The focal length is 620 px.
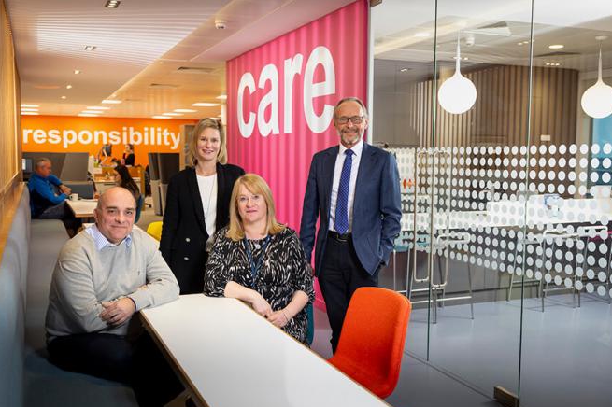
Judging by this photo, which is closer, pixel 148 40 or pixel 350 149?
pixel 350 149

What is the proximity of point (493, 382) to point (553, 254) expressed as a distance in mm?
988

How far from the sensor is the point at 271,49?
703 centimetres

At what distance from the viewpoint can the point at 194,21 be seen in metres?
5.80

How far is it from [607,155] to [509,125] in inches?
29.0

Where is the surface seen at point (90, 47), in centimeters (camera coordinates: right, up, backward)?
(-246, 178, -705)

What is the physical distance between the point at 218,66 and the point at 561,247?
23.0 ft

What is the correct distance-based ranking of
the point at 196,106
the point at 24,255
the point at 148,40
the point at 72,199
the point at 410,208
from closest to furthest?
the point at 24,255
the point at 410,208
the point at 148,40
the point at 72,199
the point at 196,106

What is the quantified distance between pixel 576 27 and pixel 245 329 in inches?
91.1

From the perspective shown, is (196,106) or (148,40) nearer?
(148,40)

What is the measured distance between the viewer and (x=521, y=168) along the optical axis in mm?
3628

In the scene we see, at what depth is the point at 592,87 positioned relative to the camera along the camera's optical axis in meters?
3.14

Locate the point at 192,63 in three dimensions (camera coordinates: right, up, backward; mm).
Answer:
(-1682, 2060, -9119)

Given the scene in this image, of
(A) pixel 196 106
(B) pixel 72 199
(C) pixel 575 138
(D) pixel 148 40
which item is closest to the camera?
(C) pixel 575 138

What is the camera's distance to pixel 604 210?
3.07m

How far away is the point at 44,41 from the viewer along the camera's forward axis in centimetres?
671

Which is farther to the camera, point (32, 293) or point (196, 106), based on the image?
point (196, 106)

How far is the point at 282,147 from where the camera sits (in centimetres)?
677

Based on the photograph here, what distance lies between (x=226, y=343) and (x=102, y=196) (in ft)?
3.39

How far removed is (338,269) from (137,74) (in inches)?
285

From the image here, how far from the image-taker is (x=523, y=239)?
359cm

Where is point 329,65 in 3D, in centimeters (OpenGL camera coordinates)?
(21, 127, -570)

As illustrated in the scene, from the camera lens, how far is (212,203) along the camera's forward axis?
365 cm
